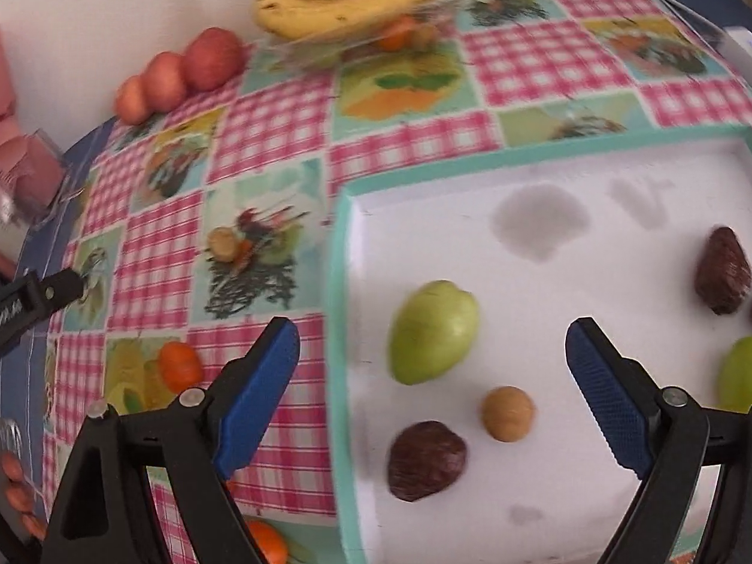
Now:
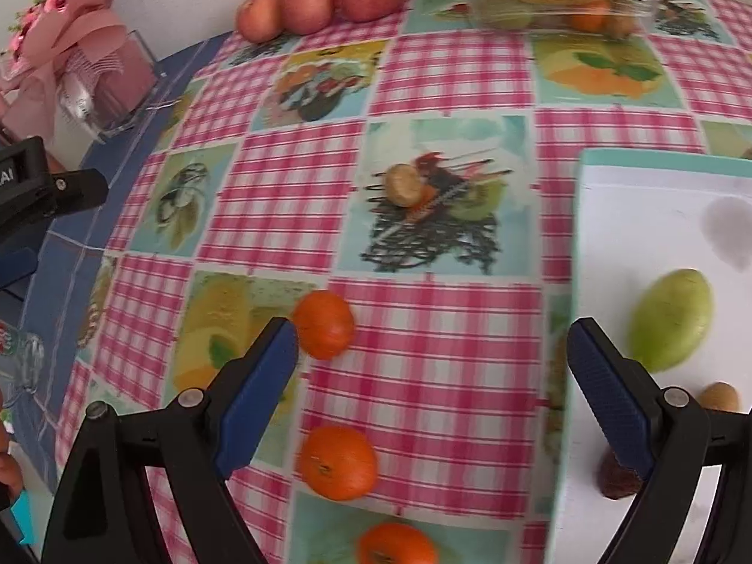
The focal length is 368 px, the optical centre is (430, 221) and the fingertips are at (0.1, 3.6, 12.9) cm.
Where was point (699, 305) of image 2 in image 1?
[447, 315]
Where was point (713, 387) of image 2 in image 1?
[497, 392]
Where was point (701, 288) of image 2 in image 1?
[448, 298]
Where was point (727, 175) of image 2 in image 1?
[515, 166]
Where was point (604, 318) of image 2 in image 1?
[381, 335]
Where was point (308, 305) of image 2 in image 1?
[164, 354]
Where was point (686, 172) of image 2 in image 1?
[463, 176]
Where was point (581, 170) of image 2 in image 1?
[350, 202]
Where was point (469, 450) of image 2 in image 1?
[292, 458]
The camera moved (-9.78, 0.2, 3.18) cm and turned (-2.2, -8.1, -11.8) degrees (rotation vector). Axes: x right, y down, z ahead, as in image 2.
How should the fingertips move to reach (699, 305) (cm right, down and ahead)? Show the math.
In image 1: (447, 315)
Lens distortion: too large to triangulate
Depth by eye ≈ 12.6 cm
Right of the camera ≈ 11.8 cm
Down from the camera ≈ 3.6 cm
From the fingertips = (right, down, depth) - fingertips = (11.8, 3.6, 12.6) - (0.1, 3.6, 12.9) = (11.7, 0.0, -0.3) cm
Between the fingers? no
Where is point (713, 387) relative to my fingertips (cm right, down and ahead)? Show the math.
In image 1: (497, 392)
Lens distortion: too large to triangulate
Depth by eye ≈ 12.0 cm
Right of the camera ≈ 13.2 cm
Down from the camera ≈ 7.7 cm
From the fingertips = (right, down, depth) - fingertips = (13.2, 7.7, 12.0) - (0.1, 3.6, 12.9) = (13.1, 4.1, -0.9) cm
Between the fingers? no
